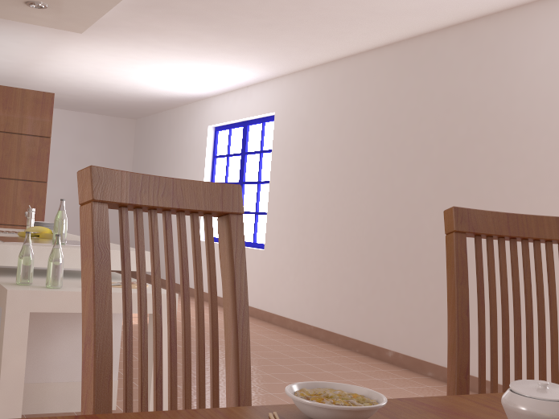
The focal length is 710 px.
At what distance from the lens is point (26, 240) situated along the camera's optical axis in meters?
3.03

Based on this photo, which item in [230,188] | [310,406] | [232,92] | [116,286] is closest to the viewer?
[310,406]

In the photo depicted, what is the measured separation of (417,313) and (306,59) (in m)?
2.56

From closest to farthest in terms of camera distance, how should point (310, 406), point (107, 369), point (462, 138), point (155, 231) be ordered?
point (310, 406) < point (107, 369) < point (155, 231) < point (462, 138)

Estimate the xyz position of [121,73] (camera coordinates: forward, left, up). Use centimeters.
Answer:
(774, 173, 149)

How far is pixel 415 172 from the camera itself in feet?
17.7

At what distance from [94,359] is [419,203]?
4.50 m

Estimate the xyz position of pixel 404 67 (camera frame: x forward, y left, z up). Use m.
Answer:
(5.61, -0.97, 1.10)

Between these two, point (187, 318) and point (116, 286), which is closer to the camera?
point (187, 318)

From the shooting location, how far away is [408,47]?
5585mm

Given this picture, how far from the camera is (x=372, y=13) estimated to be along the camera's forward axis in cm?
499

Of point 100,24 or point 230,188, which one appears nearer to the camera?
point 230,188

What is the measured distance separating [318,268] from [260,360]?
1.51 m

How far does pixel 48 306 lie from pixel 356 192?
140 inches

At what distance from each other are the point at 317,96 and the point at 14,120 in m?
2.73

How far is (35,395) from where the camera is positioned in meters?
3.34

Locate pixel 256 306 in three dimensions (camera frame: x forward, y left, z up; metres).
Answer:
(7.40, 0.24, -1.01)

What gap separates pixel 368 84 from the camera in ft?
19.7

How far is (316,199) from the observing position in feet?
21.5

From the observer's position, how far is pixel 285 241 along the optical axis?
7.00 metres

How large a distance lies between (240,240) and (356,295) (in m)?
4.72

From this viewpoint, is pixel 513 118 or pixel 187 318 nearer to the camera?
pixel 187 318

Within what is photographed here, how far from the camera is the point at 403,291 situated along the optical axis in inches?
213
